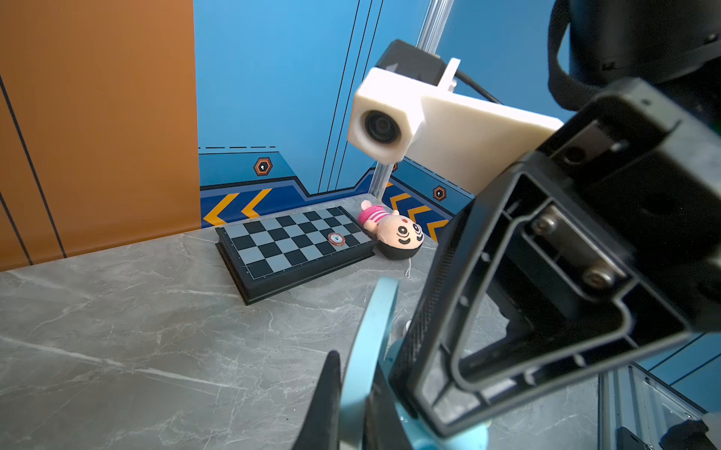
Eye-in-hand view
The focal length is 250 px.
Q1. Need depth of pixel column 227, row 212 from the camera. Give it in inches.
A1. Its depth is about 22.9 inches.

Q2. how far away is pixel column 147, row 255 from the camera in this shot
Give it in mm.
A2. The camera is 438 millimetres from pixel column 147, row 255.

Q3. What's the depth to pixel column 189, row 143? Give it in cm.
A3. 45.2 centimetres or so.

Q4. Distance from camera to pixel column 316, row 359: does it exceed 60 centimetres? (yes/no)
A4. no

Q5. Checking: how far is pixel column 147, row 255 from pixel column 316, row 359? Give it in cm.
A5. Around 33.8 centimetres.

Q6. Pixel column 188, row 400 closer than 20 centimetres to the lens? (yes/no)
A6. no

